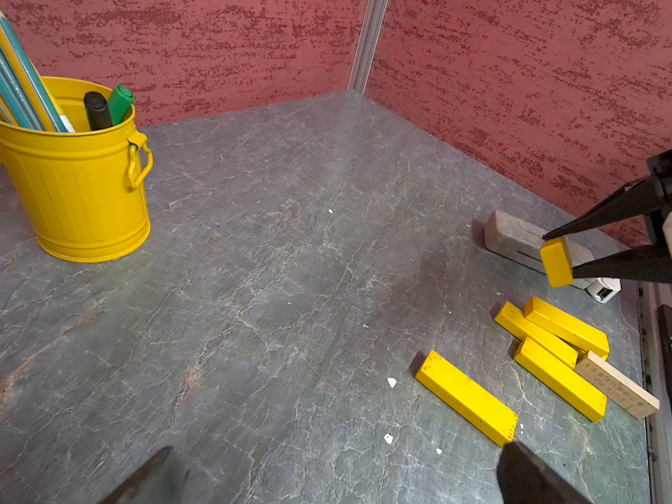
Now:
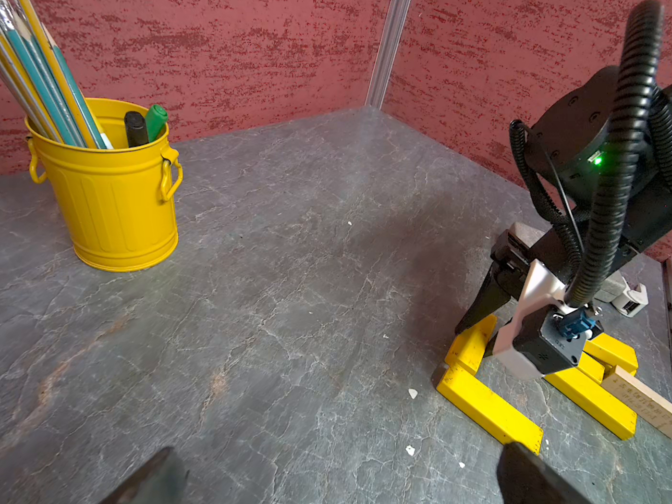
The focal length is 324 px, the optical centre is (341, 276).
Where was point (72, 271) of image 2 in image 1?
[35, 262]
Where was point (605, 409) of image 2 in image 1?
[577, 392]
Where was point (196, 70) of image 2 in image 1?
[167, 49]
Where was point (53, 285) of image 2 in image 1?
[14, 277]
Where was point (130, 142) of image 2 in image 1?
[92, 125]
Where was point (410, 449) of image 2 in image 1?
[388, 438]
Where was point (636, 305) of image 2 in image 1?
[609, 292]
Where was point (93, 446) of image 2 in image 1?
[59, 445]
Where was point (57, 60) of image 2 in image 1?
[6, 34]
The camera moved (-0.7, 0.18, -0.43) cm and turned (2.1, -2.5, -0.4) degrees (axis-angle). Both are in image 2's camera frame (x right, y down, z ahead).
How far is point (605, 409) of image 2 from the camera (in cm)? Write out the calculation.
Same point in image 1: (577, 392)
Lens distortion: small, but non-square pixels can throw off triangulation
Depth by eye ≈ 32.5 cm
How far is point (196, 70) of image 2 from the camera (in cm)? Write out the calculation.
Same point in image 1: (167, 49)
Lens distortion: small, but non-square pixels can throw off triangulation
Depth by eye ≈ 47.7 cm
